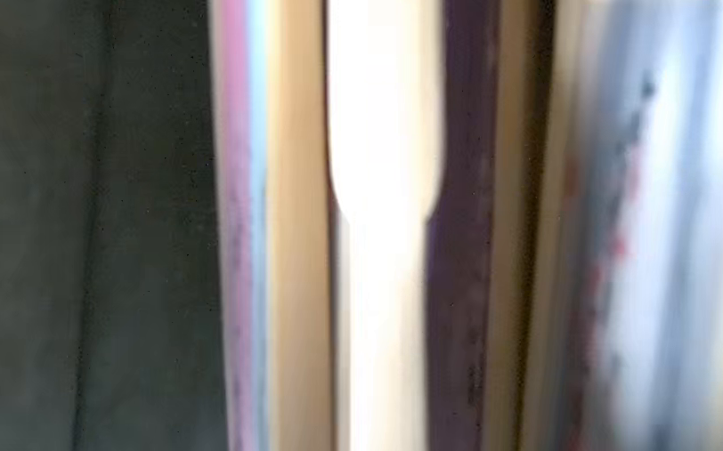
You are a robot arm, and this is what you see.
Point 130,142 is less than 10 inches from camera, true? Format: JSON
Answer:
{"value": true}
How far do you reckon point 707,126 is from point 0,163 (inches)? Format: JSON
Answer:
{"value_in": 4.4}
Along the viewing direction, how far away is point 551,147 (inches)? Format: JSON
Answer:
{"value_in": 3.3}
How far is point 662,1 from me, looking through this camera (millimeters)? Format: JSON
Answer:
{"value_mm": 77}
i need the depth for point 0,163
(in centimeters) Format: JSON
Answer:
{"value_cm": 11.0}
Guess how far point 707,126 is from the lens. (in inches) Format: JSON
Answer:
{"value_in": 2.9}
